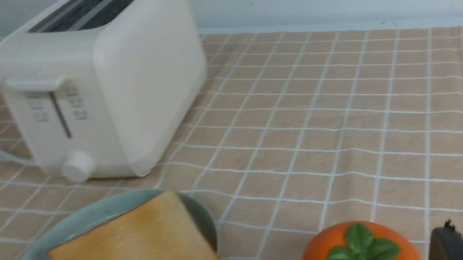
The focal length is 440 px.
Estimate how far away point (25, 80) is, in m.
0.39
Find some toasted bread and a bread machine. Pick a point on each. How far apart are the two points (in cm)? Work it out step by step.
Toasted bread: pixel (132, 257), depth ≈ 36.2 cm
Bread machine: pixel (98, 77), depth ≈ 39.7 cm
Offset in the image plane ≈ 15.9 cm
Depth offset = 39.7 - 36.2 = 3.5 cm
Total distance = sqrt(offset in the image plane^2 + depth offset^2) = sqrt(15.9^2 + 3.5^2) = 16.3 cm
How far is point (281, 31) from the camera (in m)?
0.76
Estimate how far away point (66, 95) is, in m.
0.41
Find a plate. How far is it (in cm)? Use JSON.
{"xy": [94, 207], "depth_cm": 44.0}
